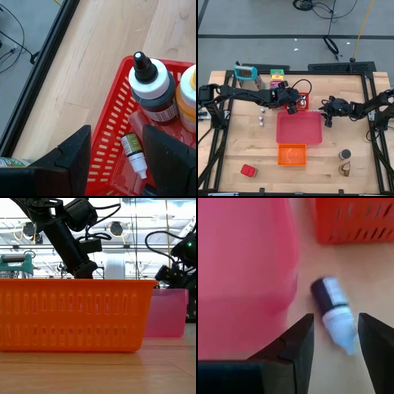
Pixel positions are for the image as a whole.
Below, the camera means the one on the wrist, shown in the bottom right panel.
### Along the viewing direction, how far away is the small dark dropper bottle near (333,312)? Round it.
12 centimeters

